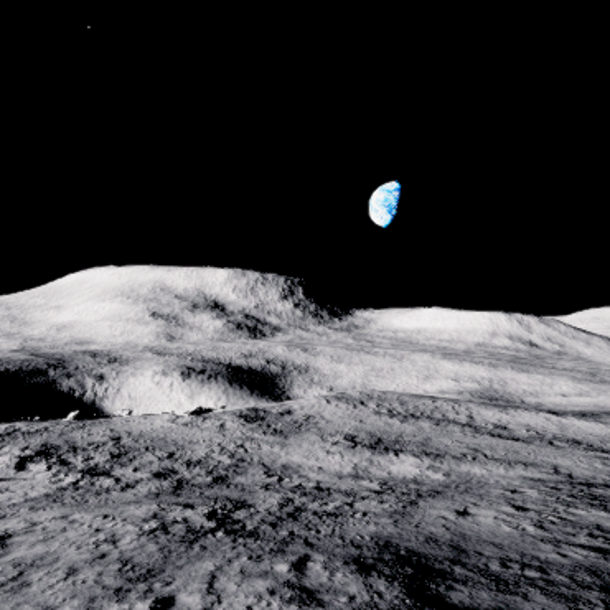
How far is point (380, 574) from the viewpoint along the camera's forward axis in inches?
447

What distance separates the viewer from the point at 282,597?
397 inches

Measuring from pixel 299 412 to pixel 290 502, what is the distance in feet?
119

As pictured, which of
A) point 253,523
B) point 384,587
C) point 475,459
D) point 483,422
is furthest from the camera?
point 483,422

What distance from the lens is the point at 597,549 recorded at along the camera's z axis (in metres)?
13.1

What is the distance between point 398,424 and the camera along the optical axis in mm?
52942

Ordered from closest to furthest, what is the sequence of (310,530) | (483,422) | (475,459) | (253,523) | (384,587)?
(384,587) < (310,530) < (253,523) < (475,459) < (483,422)

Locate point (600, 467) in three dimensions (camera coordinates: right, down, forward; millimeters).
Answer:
(21108, 11846, 33851)

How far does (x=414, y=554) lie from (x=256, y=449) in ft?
91.7

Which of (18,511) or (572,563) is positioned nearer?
(572,563)

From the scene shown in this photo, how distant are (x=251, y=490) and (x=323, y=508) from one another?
23.0 ft

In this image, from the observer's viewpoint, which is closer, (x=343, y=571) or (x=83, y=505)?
(x=343, y=571)

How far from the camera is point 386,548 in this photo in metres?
13.6

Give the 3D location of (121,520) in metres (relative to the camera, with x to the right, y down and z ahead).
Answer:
(-6.19, 7.66, 18.58)

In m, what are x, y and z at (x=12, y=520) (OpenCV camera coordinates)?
(-10.06, 7.81, 19.45)

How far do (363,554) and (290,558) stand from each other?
6.12 ft

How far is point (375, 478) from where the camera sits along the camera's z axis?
29.9 meters

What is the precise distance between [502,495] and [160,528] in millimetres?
15462

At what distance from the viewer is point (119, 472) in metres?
31.8

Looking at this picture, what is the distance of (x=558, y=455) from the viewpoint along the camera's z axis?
124ft

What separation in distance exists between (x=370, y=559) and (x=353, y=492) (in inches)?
509

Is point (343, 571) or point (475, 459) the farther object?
point (475, 459)

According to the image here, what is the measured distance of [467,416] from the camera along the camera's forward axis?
193 ft
